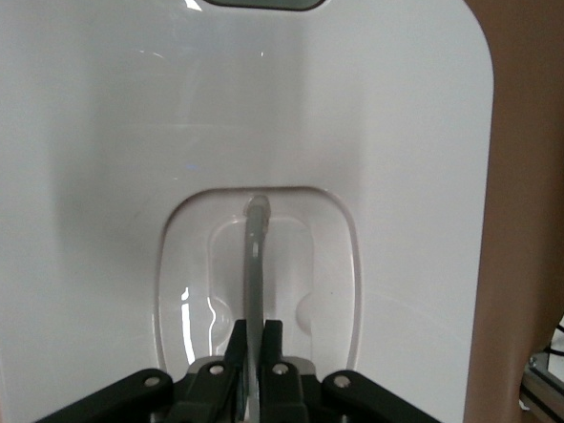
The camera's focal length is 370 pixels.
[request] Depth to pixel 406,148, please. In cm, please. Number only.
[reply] 16.6
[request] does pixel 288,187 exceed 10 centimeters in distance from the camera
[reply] yes
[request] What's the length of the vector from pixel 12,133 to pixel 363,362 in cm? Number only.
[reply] 18.3
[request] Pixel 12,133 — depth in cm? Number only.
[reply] 14.4
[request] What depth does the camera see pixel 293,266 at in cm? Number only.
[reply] 17.2
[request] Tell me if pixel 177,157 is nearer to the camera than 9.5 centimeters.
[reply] no
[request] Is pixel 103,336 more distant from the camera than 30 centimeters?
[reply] no
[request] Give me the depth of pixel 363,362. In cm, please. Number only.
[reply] 18.0
